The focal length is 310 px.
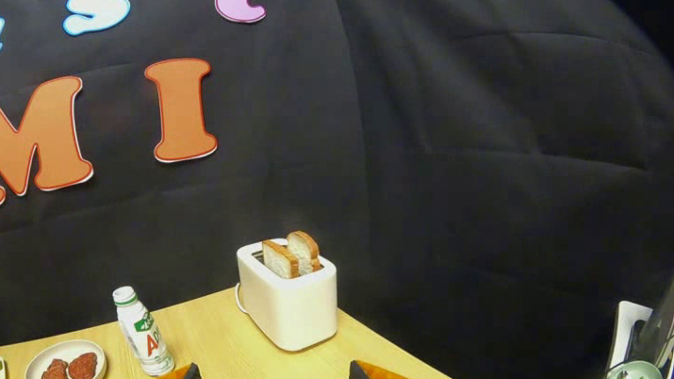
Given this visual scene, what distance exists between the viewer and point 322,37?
2.822 feet

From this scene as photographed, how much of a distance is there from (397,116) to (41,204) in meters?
0.948

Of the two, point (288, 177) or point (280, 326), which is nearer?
point (280, 326)

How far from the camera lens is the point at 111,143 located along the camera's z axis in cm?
54.5

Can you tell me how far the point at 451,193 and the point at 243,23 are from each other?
0.755 meters

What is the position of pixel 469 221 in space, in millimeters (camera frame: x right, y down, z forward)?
(335, 74, 699)

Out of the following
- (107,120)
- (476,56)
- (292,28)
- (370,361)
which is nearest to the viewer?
(370,361)

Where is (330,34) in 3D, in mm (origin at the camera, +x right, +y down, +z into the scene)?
(11, -579, 875)

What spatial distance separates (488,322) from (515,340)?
3.94 inches

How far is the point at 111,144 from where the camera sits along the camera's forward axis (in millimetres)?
545

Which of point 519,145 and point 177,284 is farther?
point 177,284

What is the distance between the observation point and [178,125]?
0.644m

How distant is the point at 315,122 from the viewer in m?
0.876

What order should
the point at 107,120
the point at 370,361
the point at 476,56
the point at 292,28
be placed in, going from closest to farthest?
the point at 370,361 → the point at 107,120 → the point at 476,56 → the point at 292,28

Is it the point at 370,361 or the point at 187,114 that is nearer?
the point at 370,361

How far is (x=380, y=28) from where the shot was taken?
0.796 metres

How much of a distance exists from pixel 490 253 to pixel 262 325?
0.556m

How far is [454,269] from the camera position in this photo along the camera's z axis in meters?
0.736

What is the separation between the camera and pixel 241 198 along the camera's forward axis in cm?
76.4

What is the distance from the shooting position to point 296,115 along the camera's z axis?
0.836 metres

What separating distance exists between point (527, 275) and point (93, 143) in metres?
1.060

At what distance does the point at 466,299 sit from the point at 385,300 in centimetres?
29.6

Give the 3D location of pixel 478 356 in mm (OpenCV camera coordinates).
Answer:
(435, 493, 663)
